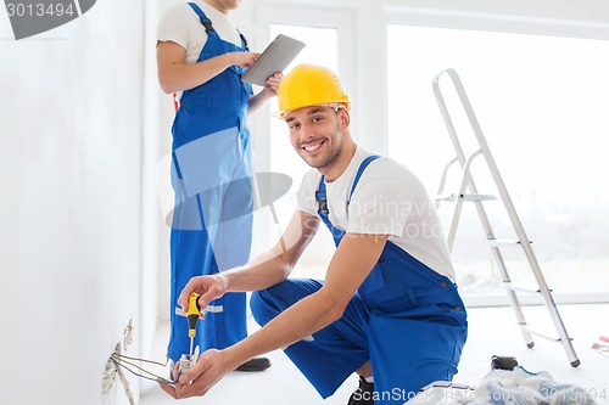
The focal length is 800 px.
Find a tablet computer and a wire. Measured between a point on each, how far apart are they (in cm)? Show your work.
Tablet computer: pixel (273, 60), depth ≈ 308.7 cm
Wire: pixel (139, 375), depth ≈ 213.4 cm
Gap across the image ≈ 106.4 cm
Depth gap = 308.7 − 213.4 = 95.3 cm
Total distance = √(gap across the image² + depth gap²) = √(106.4² + 95.3²) = 142.8 cm
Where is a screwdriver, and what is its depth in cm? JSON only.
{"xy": [193, 318], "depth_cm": 236.1}
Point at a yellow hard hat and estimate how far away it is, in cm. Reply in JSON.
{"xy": [309, 89], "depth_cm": 265.1}
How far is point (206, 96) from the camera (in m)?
3.024
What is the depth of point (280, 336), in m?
2.291
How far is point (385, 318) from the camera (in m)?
2.693
